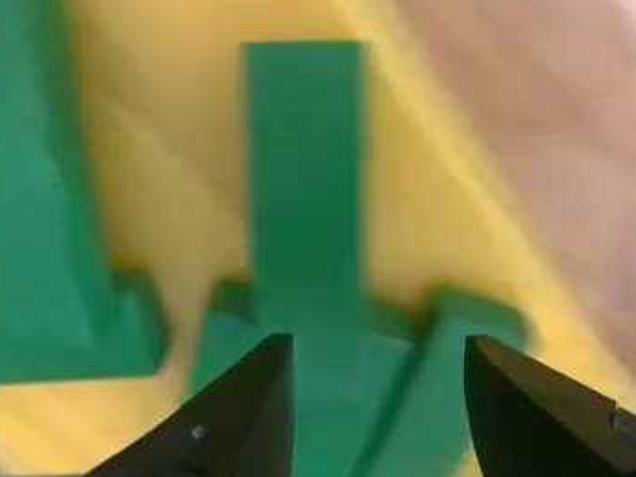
How far ahead of your fingertips is the green block seen at (304, 165), counting only the way the gripper faces? Answer in a sentence.
=> That'd be 22 mm.
In the photo, does the green block seen at (304, 165) appear to the left of the hand?
=> Yes.
Based on the wrist camera, what up or down move of the end effector aligns it with the green block seen at (304, 165)? Tell me briefly.
=> Just 31 mm up.
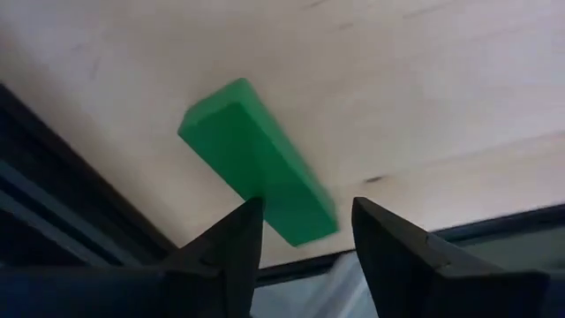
In the photo, does the green block seen at (257, 162) appear to the left of the hand?
=> Yes.
Based on the wrist camera, what up or down move of the end effector aligns it with the green block seen at (257, 162)? Tell me briefly.
=> Just 19 mm up.
